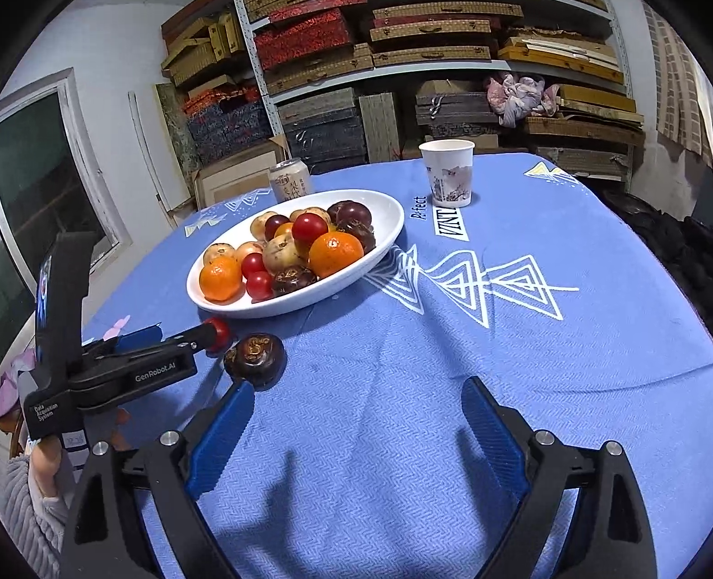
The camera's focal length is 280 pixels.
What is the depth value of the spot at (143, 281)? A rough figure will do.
17 inches

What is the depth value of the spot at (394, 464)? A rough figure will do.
5 inches

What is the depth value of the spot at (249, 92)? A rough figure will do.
50 inches

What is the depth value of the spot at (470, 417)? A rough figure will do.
4 inches

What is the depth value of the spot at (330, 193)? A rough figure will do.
15 inches

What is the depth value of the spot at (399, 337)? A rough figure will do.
8 inches

